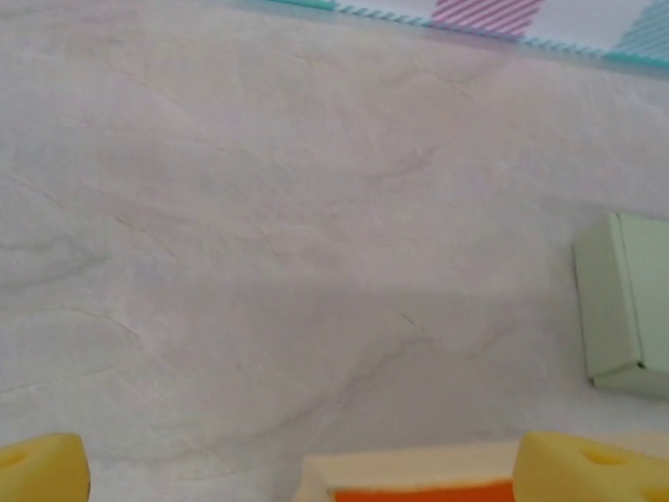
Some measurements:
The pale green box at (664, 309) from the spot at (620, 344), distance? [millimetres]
Approx. 34 mm.

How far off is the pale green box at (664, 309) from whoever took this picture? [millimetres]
Approx. 317 mm.

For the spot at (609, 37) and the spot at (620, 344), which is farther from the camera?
The spot at (609, 37).

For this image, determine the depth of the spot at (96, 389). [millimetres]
Approx. 272 mm.

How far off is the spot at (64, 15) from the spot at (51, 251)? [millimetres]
Approx. 204 mm.

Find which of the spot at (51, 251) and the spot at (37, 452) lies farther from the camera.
The spot at (51, 251).

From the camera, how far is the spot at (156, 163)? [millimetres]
Approx. 344 mm.

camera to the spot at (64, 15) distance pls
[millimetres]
Approx. 388 mm.

